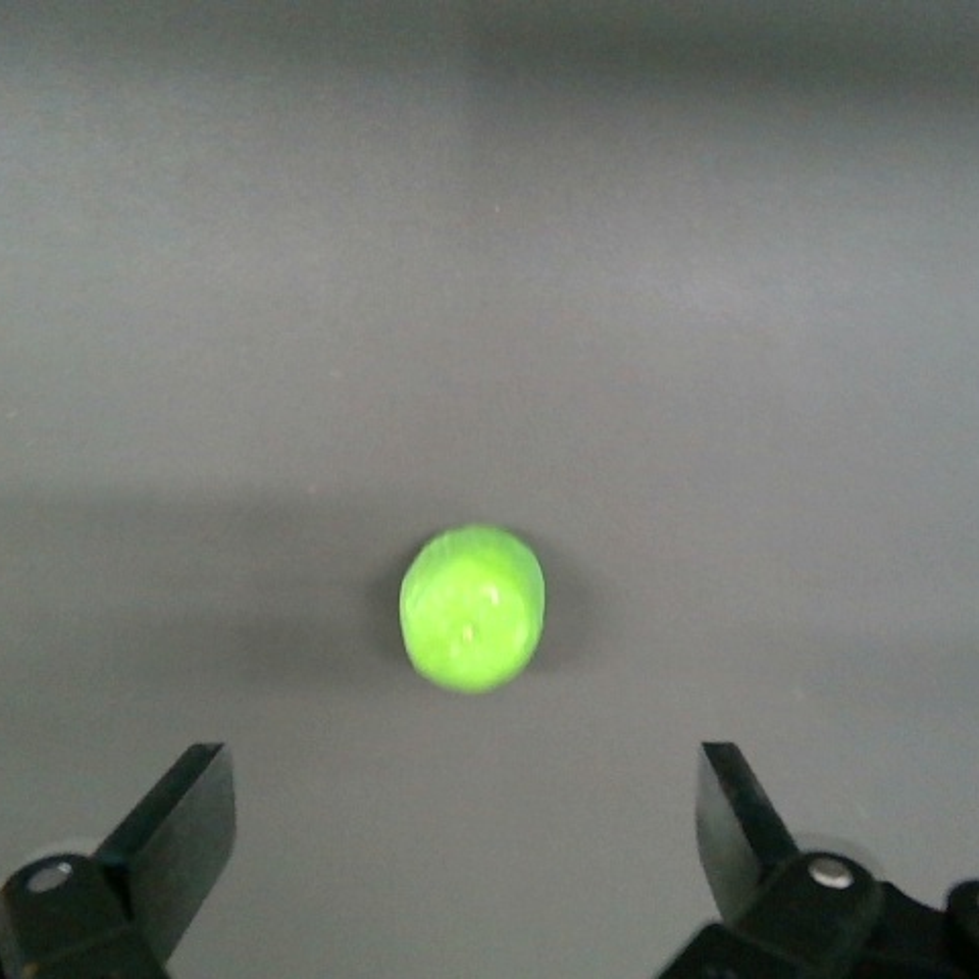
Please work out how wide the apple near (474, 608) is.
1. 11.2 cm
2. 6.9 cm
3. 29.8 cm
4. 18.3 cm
2.
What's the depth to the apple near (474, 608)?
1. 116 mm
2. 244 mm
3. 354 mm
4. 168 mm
3.
